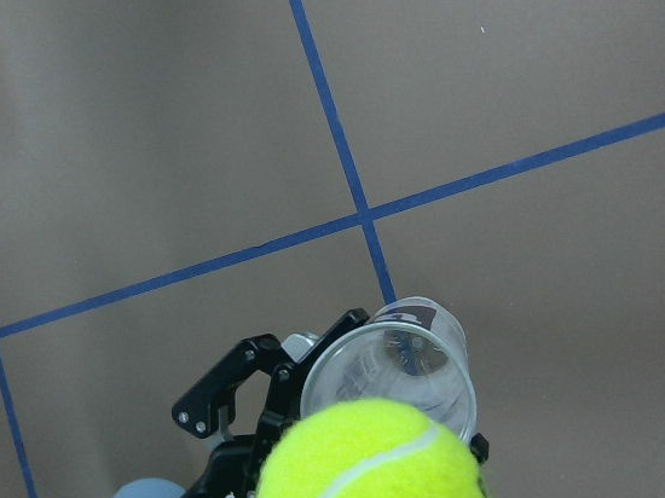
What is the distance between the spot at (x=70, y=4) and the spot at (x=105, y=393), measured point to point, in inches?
14.5 inches
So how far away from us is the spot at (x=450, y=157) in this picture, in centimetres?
44.4 centimetres
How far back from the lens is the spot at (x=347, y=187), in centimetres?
46.4 centimetres
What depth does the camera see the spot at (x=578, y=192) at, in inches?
16.6 inches
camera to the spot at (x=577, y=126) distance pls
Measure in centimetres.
42.1 centimetres
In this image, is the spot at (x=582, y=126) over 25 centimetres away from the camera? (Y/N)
Y
